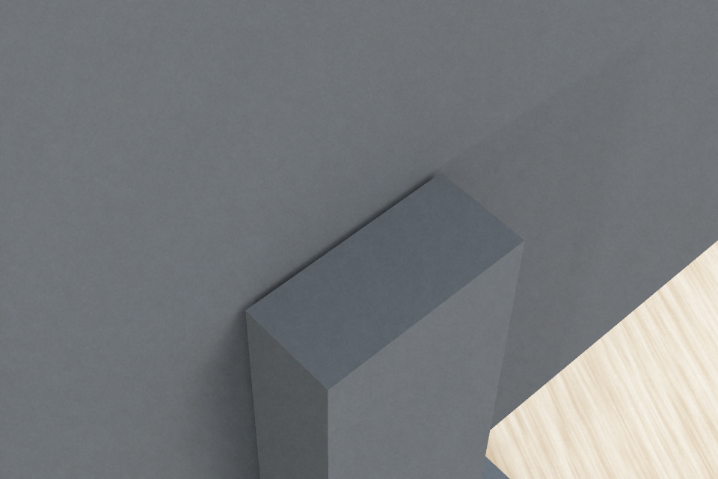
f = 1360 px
**Question:** Where along the depth axis is pixel x=609, y=217, counting from the camera?
A. 0.392 m B. 1.097 m C. 0.234 m D. 0.656 m
**Answer:** A.

**Question:** Where along the depth axis is pixel x=433, y=347, counting from the camera?
A. 0.443 m B. 0.119 m C. 0.185 m D. 0.286 m
**Answer:** D.

**Question:** Where along the depth axis is pixel x=199, y=385, counting from the camera?
A. 0.282 m B. 0.144 m
**Answer:** A.

**Question:** Where along the depth axis is pixel x=69, y=166, counting from the camera?
A. 0.491 m B. 0.321 m C. 0.210 m
**Answer:** C.

**Question:** Where along the depth axis is pixel x=32, y=145, counting from the camera?
A. 0.201 m B. 0.332 m
**Answer:** A.

**Question:** Where along the depth axis is pixel x=303, y=102, counting from the camera?
A. 0.461 m B. 0.129 m C. 0.244 m D. 0.069 m
**Answer:** C.

